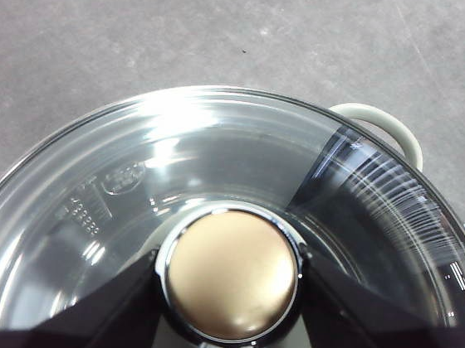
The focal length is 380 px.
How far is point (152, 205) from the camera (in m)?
0.196
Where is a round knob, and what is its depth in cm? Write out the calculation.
Location: (232, 275)
Opposite edges: (219, 339), (245, 212)
Apparent size = √((245 - 219)² + (339 - 212)²) = 130 px
Physical size ≈ 3.5 cm
Distance = focal length × physical size / apparent size = 380 × 3.5 / 130 = 10.2 cm
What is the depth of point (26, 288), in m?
0.174
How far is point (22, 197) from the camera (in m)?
0.173
